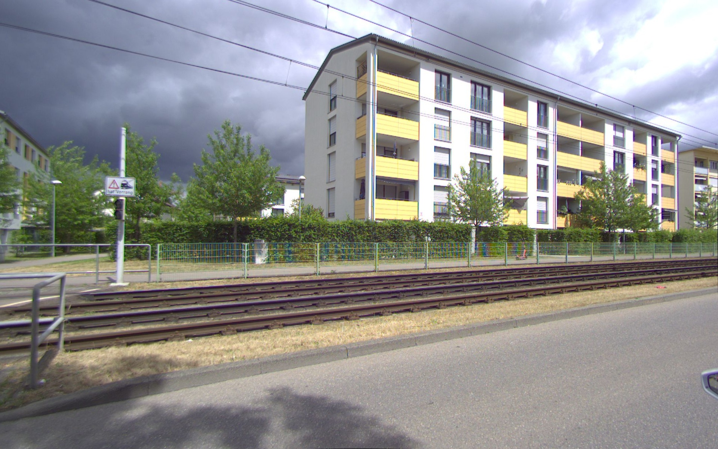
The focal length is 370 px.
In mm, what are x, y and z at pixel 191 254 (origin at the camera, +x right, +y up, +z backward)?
(-8795, -1357, -19049)

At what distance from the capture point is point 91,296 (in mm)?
8702

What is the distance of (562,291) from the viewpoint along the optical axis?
9.57 meters

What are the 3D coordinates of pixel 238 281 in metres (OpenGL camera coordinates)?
(-3.78, -1.60, -11.29)

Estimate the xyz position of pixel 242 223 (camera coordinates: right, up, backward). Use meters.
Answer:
(-6.48, 0.18, -20.07)

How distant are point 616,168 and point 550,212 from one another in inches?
492

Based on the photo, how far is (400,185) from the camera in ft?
90.9

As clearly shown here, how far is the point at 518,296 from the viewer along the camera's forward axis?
8.86 meters

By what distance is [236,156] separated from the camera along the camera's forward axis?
16946mm

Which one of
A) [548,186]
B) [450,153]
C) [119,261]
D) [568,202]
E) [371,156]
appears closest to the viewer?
[119,261]

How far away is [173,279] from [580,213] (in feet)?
115

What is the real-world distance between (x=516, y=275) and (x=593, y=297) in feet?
19.9

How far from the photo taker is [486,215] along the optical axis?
24.0 metres

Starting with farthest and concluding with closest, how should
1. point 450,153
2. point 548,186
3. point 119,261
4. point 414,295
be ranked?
point 548,186, point 450,153, point 119,261, point 414,295

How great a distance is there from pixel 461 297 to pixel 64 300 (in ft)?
28.7

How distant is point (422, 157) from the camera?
2615cm

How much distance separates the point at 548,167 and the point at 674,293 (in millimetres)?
27488

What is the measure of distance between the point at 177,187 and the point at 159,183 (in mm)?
851

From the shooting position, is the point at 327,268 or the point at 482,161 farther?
the point at 482,161

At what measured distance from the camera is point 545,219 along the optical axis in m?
33.0

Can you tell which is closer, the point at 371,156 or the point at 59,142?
the point at 371,156

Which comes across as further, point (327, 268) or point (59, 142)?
point (59, 142)

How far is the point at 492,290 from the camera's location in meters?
9.11
